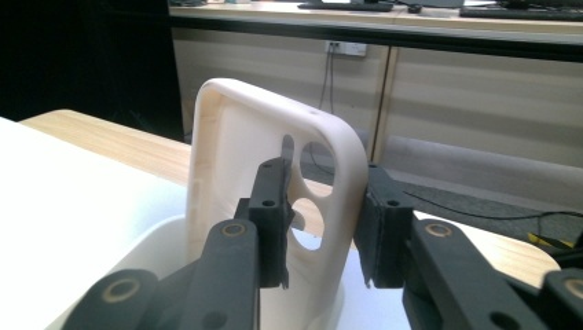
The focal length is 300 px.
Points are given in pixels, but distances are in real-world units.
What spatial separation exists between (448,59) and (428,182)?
599 mm

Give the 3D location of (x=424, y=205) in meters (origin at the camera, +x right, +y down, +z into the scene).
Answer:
(0.615, 0.192, 1.375)

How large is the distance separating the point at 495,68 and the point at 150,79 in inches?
54.93

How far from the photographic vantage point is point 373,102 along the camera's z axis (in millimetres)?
1317

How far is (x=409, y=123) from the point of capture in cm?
130.3

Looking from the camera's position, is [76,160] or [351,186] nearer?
[351,186]

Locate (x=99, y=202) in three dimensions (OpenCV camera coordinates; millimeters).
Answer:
(-198, 40, 308)

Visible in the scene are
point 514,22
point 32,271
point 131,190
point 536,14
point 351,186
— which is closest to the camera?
point 351,186

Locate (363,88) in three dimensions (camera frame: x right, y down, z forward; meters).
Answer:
(0.317, -0.329, 1.301)

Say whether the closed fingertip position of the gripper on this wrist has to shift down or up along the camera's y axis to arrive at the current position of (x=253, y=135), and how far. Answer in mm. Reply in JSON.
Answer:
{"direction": "up", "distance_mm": 19}

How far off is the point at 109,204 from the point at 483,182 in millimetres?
1495

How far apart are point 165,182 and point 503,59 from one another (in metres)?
1.215

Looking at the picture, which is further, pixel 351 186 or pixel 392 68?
pixel 392 68

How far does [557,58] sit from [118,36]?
59.89 inches

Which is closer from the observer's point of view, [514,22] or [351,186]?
[351,186]

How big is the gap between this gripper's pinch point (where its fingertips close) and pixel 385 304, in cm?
15.0

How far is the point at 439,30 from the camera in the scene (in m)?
0.819

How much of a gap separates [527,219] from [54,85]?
2.143 metres

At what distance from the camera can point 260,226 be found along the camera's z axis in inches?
3.02

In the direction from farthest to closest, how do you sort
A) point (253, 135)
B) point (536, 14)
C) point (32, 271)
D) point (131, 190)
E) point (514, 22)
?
point (536, 14) → point (514, 22) → point (131, 190) → point (32, 271) → point (253, 135)

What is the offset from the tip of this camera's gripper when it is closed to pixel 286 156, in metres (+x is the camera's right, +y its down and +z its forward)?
(-0.010, -0.010, 0.002)

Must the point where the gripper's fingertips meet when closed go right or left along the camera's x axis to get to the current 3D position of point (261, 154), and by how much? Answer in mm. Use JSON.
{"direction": "left", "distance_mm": 21}

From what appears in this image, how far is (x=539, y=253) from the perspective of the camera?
28.0cm

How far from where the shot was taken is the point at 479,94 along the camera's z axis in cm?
113.8

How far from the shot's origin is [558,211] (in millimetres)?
1286

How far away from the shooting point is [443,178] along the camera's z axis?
1422 mm

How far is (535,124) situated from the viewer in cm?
111.2
